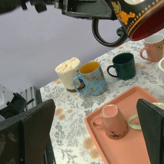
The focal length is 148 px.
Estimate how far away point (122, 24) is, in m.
0.211
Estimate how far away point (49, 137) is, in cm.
51.9
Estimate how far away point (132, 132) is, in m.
0.415
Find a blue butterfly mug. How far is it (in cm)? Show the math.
Location: (93, 78)
Edge pixels: (83, 65), (94, 95)
Apparent size = √((94 - 83)² + (95 - 65)²) = 32 px
Physical size ≈ 12.7 cm
Distance = focal length × physical size / apparent size = 148 × 12.7 / 32 = 58.7 cm
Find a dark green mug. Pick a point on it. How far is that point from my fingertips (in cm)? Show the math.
Where the fingertips would meet: pixel (95, 101), depth ≈ 14.9 cm
Dark green mug: pixel (124, 65), depth ≈ 57.9 cm
Ahead = object depth - fingertip depth = 57.9 - 14.9 = 43.0 cm
Right of the fingertips ≈ 11.1 cm
Down from the fingertips ≈ -9.1 cm
Total distance = √(ahead² + right² + down²) = √(43.0² + 11.1² + (-9.1)²) = 45.3 cm
